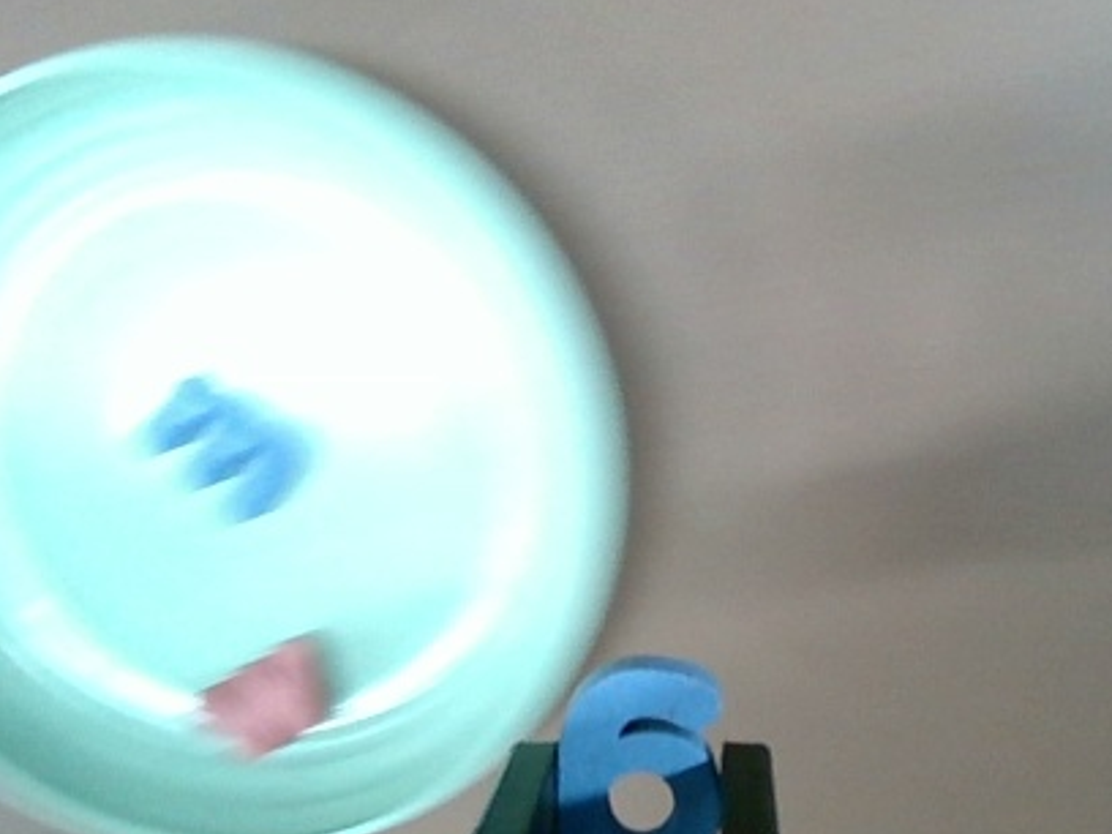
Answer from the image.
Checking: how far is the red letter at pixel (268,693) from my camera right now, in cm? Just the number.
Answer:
28.2
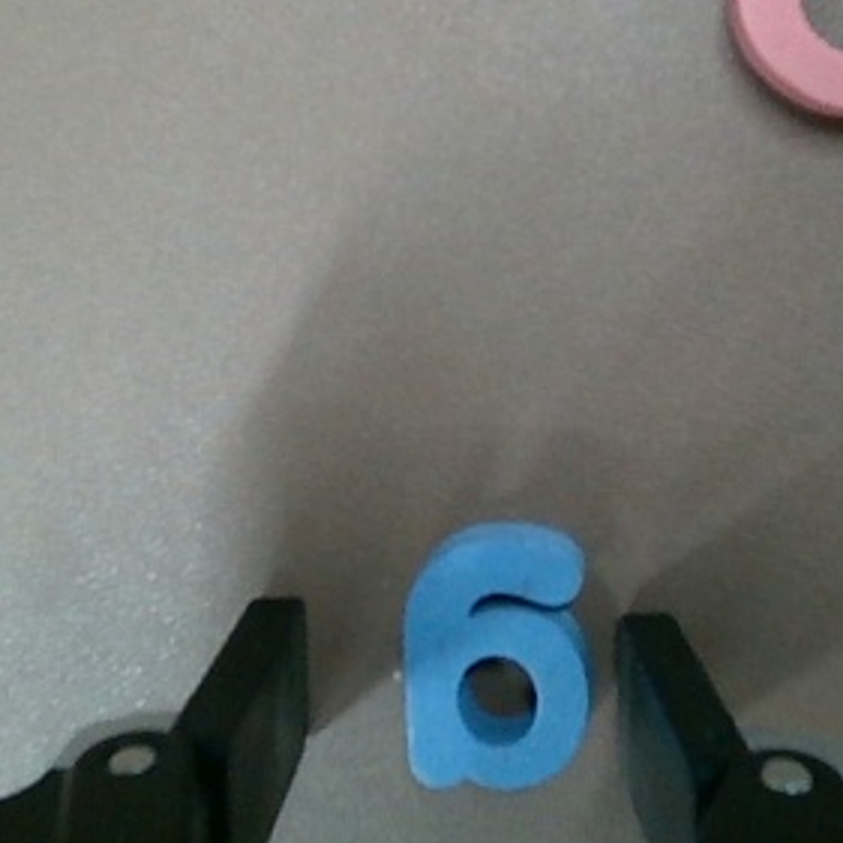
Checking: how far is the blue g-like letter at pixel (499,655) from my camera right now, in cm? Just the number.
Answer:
14.7
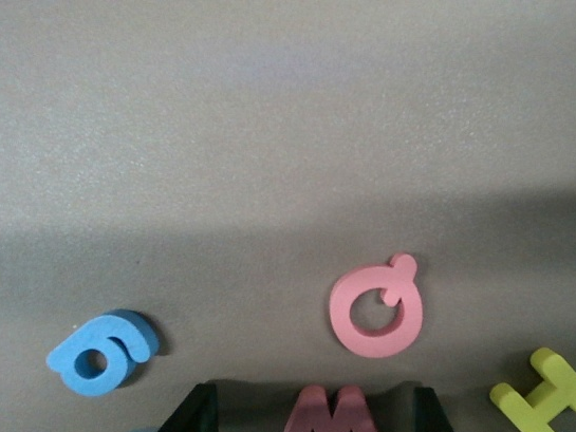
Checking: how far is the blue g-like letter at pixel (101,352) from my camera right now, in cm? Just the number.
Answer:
14.0
